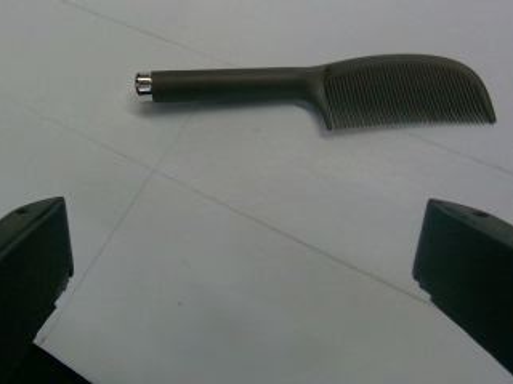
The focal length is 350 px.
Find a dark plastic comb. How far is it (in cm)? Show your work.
Location: (388, 90)
Edges: (155, 101), (485, 86)
Apparent size = sqrt((485 - 155)^2 + (101 - 86)^2) = 330 px
True size ≈ 20.7 cm
Depth = focal length * true size / apparent size = 350 * 20.7 / 330 = 22.0 cm
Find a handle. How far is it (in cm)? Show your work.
Location: (255, 84)
Edges: (138, 87), (310, 82)
Apparent size = sqrt((310 - 138)^2 + (87 - 82)^2) = 172 px
True size ≈ 10.4 cm
Depth = focal length * true size / apparent size = 350 * 10.4 / 172 = 21.2 cm
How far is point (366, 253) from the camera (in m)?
0.184
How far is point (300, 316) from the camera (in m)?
0.173
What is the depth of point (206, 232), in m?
0.191
